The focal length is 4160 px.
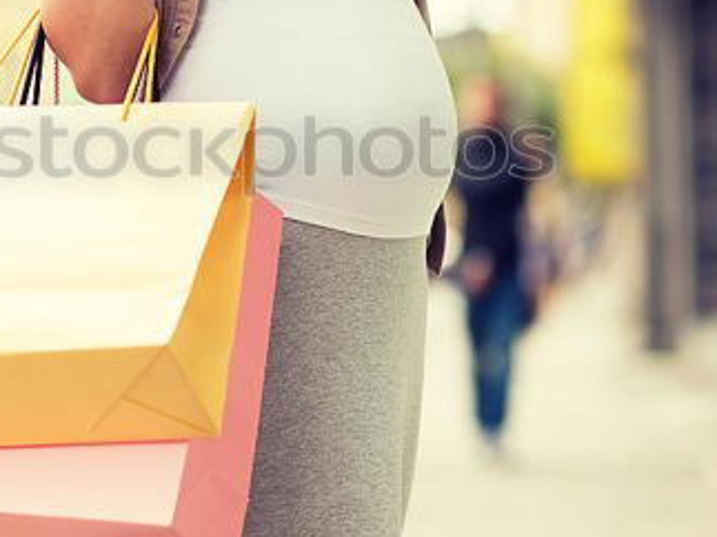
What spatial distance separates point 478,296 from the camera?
1970cm

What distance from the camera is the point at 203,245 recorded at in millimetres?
3274

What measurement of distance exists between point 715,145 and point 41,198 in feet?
90.3

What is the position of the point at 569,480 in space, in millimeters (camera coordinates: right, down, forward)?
(893, 898, 17679)

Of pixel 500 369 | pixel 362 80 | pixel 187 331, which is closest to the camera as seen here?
pixel 187 331

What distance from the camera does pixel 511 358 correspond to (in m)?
19.2

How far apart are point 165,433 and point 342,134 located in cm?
58

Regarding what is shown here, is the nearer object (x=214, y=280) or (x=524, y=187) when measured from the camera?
(x=214, y=280)

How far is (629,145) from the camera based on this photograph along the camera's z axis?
1704 inches

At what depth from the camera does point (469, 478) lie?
18.1m

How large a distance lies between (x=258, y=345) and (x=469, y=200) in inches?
645

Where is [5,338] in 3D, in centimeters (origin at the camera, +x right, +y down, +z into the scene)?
(-28, 6, 327)

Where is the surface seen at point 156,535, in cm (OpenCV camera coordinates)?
(-16, 21, 325)

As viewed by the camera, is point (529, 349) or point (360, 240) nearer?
point (360, 240)

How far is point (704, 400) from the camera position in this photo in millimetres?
26085

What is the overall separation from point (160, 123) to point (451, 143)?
1.99ft

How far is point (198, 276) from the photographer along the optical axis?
328 centimetres

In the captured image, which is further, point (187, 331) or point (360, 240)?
point (360, 240)

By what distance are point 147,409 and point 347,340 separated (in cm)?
59

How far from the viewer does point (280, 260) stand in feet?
12.4

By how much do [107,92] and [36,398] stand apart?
43 cm

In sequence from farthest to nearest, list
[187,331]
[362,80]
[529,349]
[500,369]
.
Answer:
[529,349]
[500,369]
[362,80]
[187,331]

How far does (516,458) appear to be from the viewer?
19566mm
